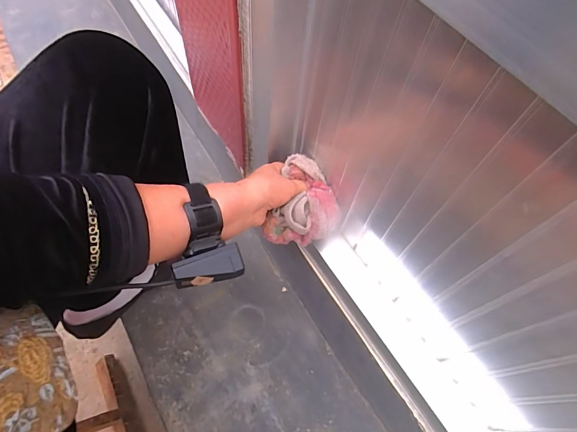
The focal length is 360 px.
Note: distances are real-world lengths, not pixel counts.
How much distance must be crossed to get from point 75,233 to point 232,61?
0.269 metres

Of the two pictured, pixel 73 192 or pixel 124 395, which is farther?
pixel 124 395

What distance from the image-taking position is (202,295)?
661mm

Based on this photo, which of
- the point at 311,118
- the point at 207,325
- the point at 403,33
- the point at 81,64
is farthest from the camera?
the point at 207,325

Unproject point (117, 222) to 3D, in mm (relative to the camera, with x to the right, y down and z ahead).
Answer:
(-146, 6, 310)

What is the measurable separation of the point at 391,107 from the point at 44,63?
1.229 ft

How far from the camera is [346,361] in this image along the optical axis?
0.610 m

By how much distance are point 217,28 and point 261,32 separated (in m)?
0.072

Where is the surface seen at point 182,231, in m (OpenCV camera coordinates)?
(-0.102, 0.015, 0.348)

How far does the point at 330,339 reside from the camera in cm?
62.5

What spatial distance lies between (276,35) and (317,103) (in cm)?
9.8

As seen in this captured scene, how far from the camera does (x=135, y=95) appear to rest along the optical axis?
34.8 cm

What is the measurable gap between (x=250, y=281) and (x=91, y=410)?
0.377 meters

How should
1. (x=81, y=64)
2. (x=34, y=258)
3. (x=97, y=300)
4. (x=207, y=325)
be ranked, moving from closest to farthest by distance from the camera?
(x=34, y=258), (x=81, y=64), (x=97, y=300), (x=207, y=325)

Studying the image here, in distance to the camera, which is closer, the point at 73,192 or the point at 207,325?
the point at 73,192

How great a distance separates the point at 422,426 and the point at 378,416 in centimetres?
13.0

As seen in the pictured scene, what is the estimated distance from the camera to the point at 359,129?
47.8 cm

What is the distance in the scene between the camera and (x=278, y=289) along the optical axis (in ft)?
2.177

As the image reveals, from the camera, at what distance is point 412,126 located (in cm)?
47.8

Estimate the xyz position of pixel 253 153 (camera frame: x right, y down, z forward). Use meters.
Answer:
(-0.054, -0.097, 0.560)

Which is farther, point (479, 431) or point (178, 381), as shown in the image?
point (178, 381)

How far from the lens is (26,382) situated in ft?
0.894

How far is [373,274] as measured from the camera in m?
0.492
